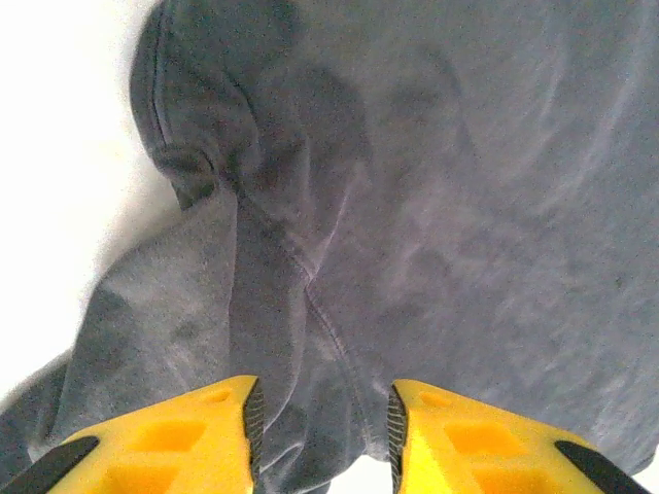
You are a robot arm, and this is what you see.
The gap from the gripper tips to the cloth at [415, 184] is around 141 mm.
